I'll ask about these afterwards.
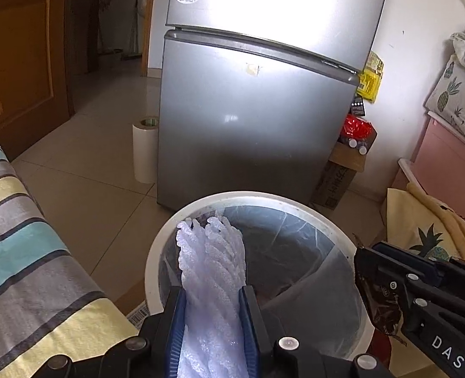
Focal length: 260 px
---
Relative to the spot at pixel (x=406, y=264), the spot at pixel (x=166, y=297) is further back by seven centimetres.
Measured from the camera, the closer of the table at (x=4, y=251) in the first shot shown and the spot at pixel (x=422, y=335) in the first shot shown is the spot at pixel (x=422, y=335) in the first shot shown.
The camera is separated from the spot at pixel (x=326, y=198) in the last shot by one hundred twelve centimetres.
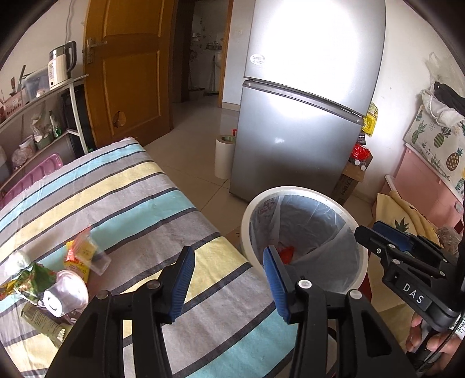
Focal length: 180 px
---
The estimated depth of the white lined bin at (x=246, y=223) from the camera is twenty-eight centimetres.
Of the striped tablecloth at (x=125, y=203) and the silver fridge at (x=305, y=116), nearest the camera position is the striped tablecloth.
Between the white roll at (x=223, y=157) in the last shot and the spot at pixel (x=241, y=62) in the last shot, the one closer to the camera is the white roll at (x=223, y=157) in the last shot.
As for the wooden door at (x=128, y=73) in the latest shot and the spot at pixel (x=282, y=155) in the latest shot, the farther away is the wooden door at (x=128, y=73) in the latest shot.
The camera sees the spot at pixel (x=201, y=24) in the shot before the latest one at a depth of fifty-three centimetres.
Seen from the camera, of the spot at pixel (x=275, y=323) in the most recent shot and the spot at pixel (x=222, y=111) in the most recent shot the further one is the spot at pixel (x=222, y=111) in the most recent shot.
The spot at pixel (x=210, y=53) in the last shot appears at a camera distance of two hundred sixty-one centimetres.
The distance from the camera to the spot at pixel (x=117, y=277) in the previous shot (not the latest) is sixty-eight centimetres.
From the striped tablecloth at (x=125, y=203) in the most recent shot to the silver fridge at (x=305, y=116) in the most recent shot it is sixty-two centimetres.
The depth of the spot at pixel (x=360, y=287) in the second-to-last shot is sixteen centimetres.
